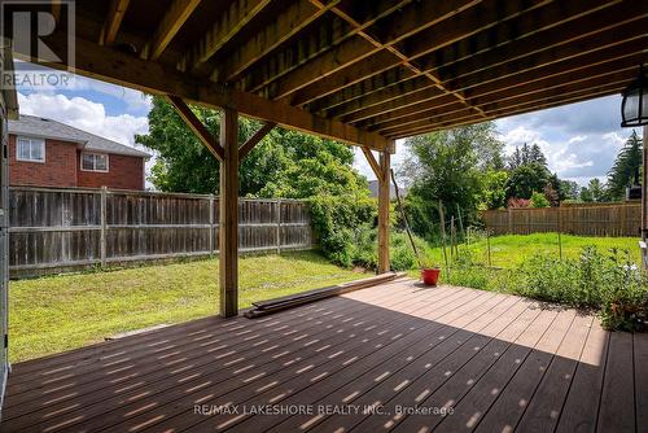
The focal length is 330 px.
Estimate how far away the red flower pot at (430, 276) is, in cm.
499.6
